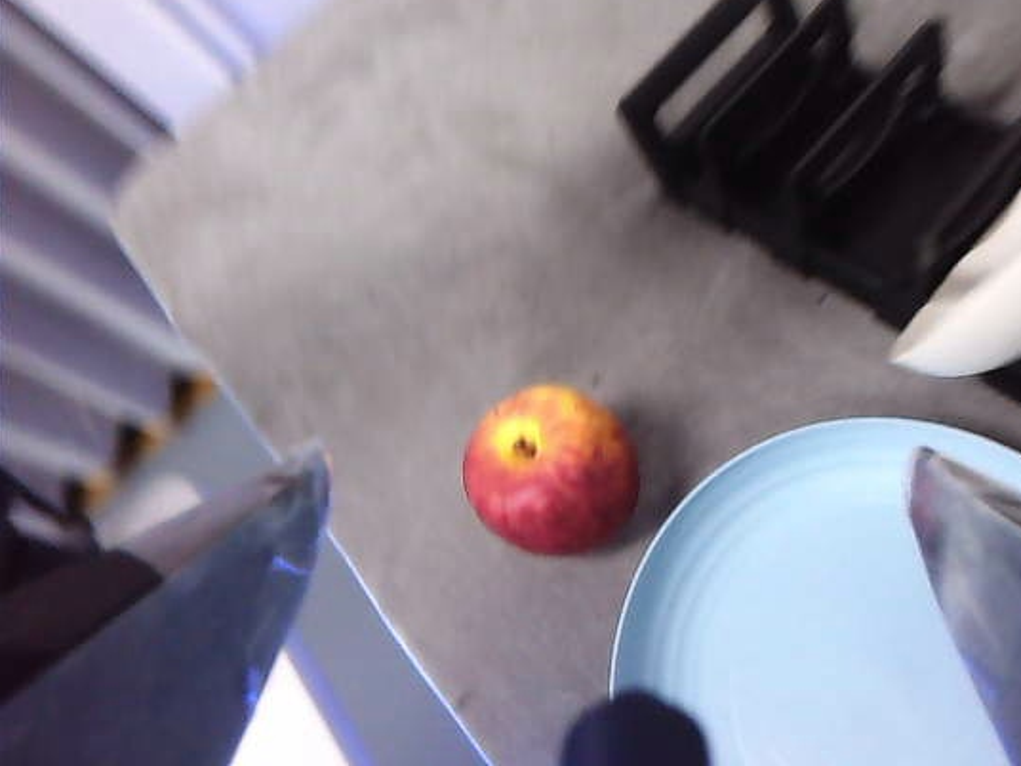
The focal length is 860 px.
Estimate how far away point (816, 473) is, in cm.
36.1
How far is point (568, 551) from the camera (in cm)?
37.6
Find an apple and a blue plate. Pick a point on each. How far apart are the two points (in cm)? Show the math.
Apple: at (551, 460), depth ≈ 36.0 cm
Blue plate: at (783, 614), depth ≈ 34.6 cm
Gap across the image ≈ 11.2 cm
Depth gap = 36.0 - 34.6 = 1.4 cm
Total distance = sqrt(gap across the image^2 + depth gap^2) = sqrt(11.2^2 + 1.4^2) = 11.3 cm
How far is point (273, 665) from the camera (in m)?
0.113
